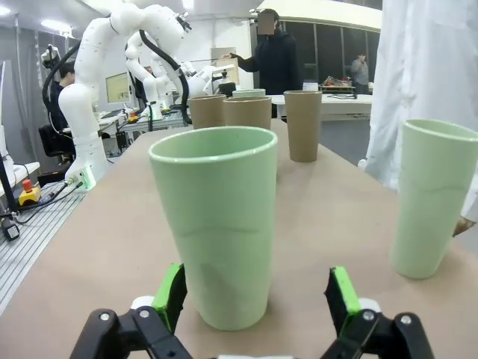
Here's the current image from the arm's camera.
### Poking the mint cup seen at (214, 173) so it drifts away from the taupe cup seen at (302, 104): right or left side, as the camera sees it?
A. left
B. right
B

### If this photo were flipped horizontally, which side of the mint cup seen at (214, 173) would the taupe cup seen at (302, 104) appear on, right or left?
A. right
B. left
B

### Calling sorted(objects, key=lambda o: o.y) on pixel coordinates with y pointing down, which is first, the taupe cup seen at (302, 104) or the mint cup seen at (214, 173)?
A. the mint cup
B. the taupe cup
B

